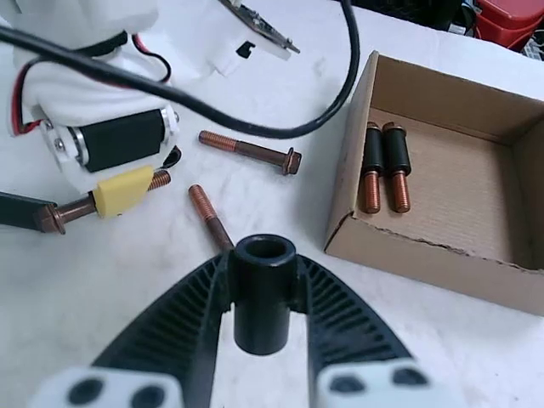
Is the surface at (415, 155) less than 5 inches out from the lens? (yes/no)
No.
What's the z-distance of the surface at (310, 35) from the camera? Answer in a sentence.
In this image, the depth of the surface at (310, 35) is roughly 373 millimeters.
